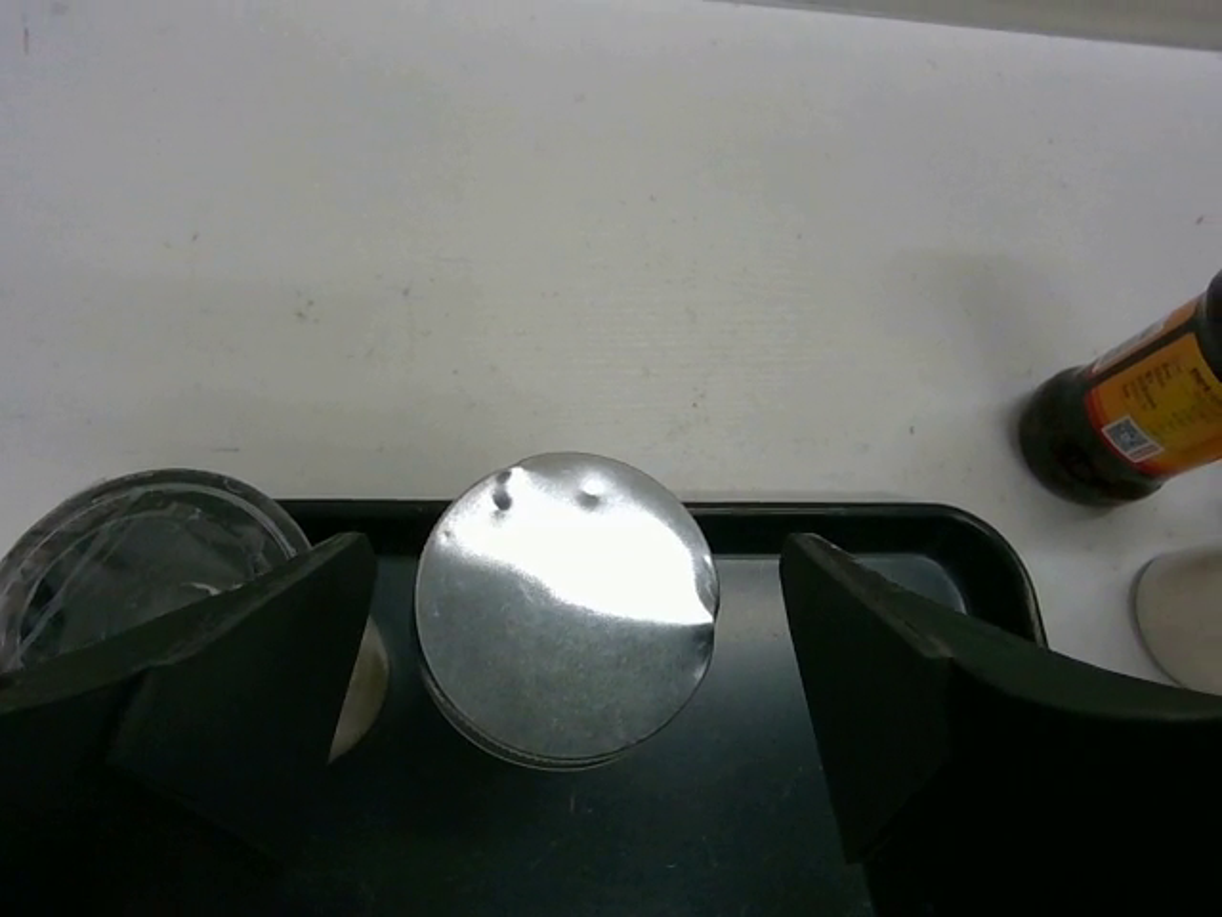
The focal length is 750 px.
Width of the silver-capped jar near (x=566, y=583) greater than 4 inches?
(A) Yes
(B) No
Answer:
(B)
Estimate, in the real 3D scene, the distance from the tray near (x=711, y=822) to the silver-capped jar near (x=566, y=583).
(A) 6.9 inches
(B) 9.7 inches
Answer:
(A)
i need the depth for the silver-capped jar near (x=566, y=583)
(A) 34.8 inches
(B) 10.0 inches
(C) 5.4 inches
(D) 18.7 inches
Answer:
(C)
